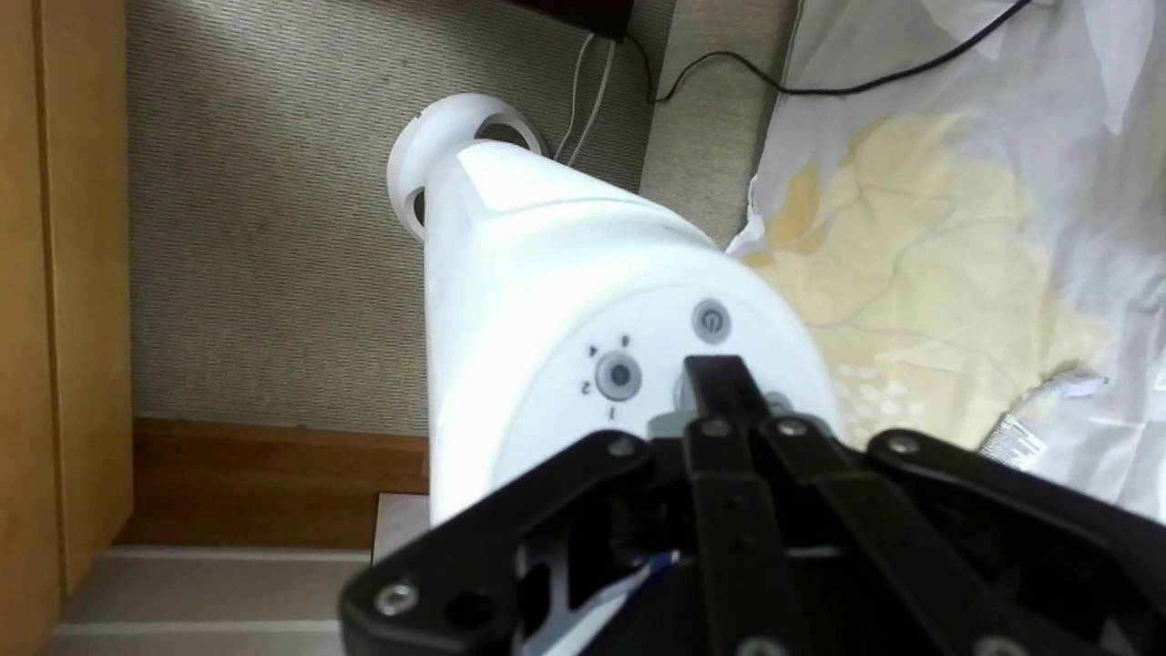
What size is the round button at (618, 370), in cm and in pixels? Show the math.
Real size: about 1.3 cm
Opposite edges: (618, 351), (618, 400)
Apparent size = 400 - 351 = 49 px
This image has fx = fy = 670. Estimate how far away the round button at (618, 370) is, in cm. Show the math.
Distance from the camera = focal length * real size / apparent size = 670 * 1.3 / 49 = 17.8 cm
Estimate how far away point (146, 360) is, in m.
1.016
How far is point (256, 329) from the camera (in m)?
1.045
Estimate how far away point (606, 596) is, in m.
0.116
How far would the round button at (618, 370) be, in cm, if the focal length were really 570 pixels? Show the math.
Distance from the camera = focal length * real size / apparent size = 570 * 1.3 / 49 = 15.1 cm
